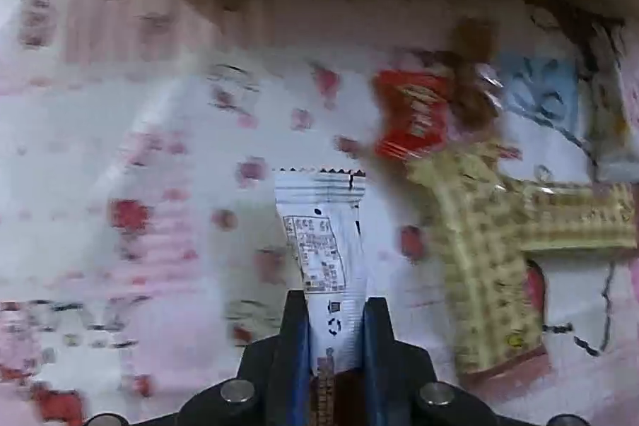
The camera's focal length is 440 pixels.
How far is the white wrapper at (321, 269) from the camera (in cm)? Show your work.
Real span ≈ 5.1 cm
Edge pixels: (320, 172), (323, 358)
Span in pixels = √((323 - 320)² + (358 - 172)²) = 186 px
Depth = focal length · real span / span in pixels = 440 · 5.1 / 186 = 12.1 cm
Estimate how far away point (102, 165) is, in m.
0.137
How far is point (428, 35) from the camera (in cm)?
16.7
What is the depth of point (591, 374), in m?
0.156
